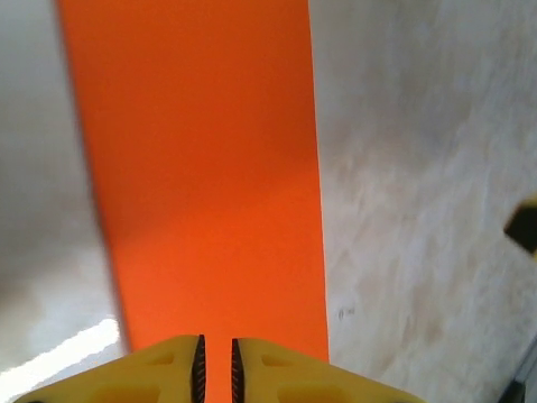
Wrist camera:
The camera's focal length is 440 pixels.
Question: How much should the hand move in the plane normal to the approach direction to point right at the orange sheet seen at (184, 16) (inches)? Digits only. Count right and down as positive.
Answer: [-0.4, -2.5]

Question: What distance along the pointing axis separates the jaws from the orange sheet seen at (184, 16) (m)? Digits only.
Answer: 0.070

